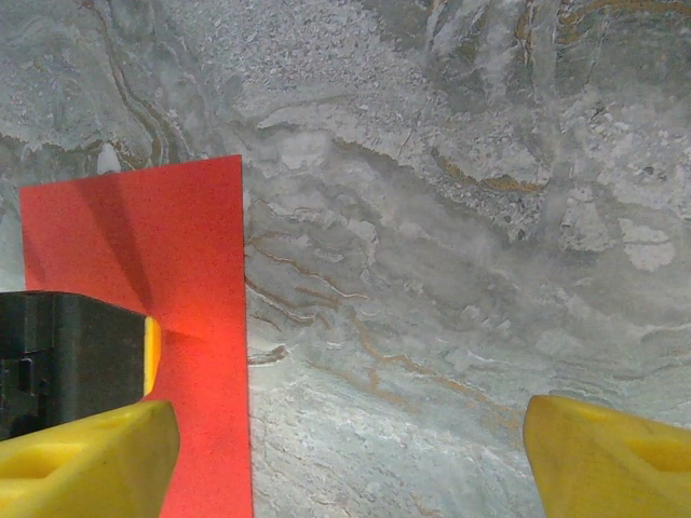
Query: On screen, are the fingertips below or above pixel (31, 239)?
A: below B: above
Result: A: below
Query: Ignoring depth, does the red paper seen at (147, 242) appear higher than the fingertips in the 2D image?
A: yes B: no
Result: A: yes
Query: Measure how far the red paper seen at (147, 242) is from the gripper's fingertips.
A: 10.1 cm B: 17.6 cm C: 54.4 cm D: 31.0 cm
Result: B: 17.6 cm
